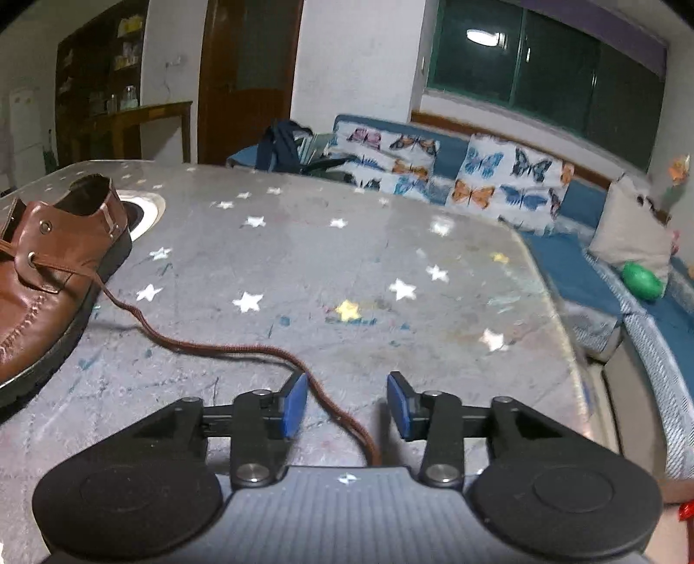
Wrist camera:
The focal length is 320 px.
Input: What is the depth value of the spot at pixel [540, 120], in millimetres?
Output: I'd say 1855 millimetres.
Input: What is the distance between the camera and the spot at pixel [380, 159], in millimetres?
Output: 1584 millimetres.
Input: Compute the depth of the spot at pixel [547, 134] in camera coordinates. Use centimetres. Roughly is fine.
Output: 182 centimetres.
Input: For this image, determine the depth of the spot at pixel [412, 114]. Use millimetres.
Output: 1789 millimetres or so.
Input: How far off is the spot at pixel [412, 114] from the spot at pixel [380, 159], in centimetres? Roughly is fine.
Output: That's roughly 55 centimetres.
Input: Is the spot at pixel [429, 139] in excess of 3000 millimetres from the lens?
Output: nope
